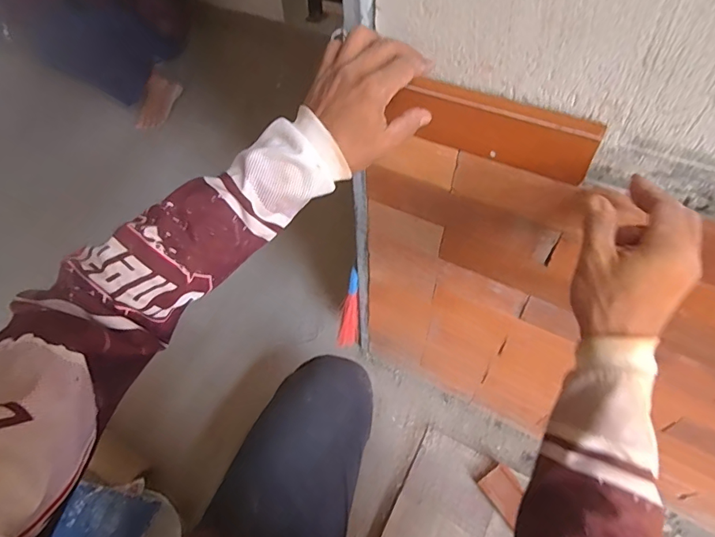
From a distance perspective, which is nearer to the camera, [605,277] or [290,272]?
[605,277]

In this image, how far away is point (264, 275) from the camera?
108.0cm

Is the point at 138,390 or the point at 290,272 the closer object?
the point at 138,390

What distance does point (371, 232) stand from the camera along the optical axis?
26.34 inches

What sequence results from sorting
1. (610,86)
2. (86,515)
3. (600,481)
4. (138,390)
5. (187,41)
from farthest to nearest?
(187,41)
(138,390)
(86,515)
(610,86)
(600,481)

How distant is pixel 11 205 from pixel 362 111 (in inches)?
65.25

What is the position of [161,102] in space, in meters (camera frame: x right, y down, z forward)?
(-0.694, -0.585, 1.567)

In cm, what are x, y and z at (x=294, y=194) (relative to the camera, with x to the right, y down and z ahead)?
(-5.5, -6.2, 38.5)

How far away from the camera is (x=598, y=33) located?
363mm

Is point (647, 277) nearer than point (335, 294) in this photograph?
Yes

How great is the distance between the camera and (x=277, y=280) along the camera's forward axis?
108.3 cm

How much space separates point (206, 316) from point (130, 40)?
3.201 ft

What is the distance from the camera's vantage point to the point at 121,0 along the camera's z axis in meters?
1.314

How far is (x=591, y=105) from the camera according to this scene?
0.407 metres

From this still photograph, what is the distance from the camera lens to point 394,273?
28.05 inches

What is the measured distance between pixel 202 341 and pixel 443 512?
0.607 m

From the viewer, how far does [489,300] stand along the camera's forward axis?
0.650 metres

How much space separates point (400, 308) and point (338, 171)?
459mm

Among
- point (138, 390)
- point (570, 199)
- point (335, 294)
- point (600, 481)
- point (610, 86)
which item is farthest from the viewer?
point (335, 294)

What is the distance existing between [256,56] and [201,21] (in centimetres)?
22.2

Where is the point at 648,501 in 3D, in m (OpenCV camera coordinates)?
(0.200, 0.161, 0.328)

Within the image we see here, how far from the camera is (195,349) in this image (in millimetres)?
1009

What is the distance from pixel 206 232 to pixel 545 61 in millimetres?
319
